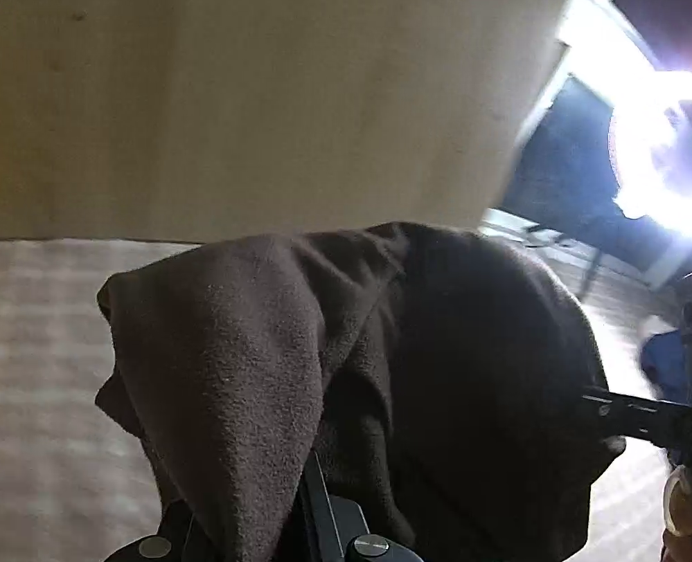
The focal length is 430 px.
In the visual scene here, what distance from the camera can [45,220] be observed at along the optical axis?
0.295m

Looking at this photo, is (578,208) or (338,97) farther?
(578,208)

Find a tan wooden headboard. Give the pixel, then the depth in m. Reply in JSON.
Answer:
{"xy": [258, 57], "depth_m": 0.282}

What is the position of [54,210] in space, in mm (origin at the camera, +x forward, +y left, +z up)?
(293, 237, 70)

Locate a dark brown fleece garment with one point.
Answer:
[341,368]

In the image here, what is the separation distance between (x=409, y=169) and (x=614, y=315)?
1.939 ft

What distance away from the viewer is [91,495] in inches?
8.24

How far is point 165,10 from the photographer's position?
23.6 cm

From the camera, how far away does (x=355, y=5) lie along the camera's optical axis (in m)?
0.278

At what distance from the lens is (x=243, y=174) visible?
33.9 cm

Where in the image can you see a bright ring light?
[684, 153]

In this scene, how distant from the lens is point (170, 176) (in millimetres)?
317

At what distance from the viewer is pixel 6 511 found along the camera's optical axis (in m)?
0.175

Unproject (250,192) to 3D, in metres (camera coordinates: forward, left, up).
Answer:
(0.352, 0.078, 0.077)

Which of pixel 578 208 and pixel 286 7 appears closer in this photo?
pixel 286 7

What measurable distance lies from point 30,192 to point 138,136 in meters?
0.104

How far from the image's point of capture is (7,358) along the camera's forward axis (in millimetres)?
242

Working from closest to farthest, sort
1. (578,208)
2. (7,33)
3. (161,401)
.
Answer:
(161,401), (7,33), (578,208)

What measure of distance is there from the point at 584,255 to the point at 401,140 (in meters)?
0.664

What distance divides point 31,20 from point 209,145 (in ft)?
0.580
